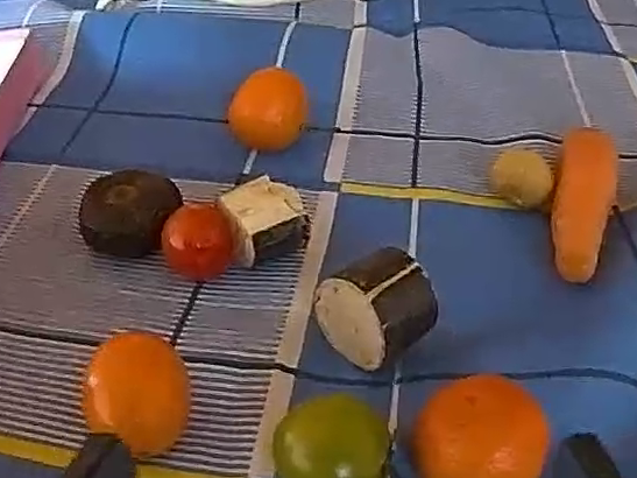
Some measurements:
Prompt: Scanning the photo from top to bottom, do you reach the bigger orange at pixel x=481, y=430 after the tomato at pixel x=196, y=240? Format: JSON
Response: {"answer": "yes"}

Prompt: If a detector's box for the bigger orange at pixel x=481, y=430 landed squarely on the carrot, is the box displaced to the right or left of where it belongs? Format: JSON
Response: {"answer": "right"}

Prompt: Suppose the green fruit at pixel x=332, y=441 was accidentally set down in the tomato at pixel x=196, y=240's spot. To return it, should it go right or left in this view? Format: JSON
Response: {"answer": "right"}

Prompt: In standard pixel coordinates, does the green fruit at pixel x=332, y=441 have a larger x-coordinate than the tomato at pixel x=196, y=240? Format: JSON
Response: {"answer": "yes"}

Prompt: Which is horizontally closer to the right edge of the image, the bigger orange at pixel x=481, y=430 or the carrot? Format: JSON
Response: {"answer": "the carrot"}

